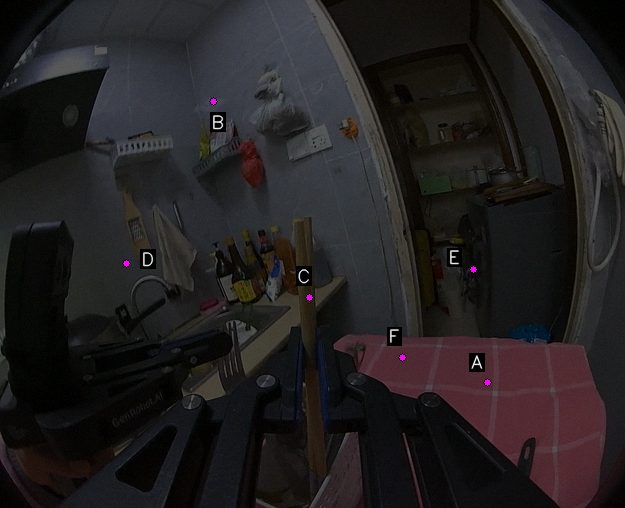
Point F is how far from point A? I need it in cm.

15.5 cm

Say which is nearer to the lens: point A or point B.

Point A

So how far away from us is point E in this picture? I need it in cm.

136.2 cm

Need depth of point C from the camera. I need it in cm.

10.6 cm

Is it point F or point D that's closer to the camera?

Point F

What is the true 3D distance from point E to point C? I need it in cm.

169.0 cm

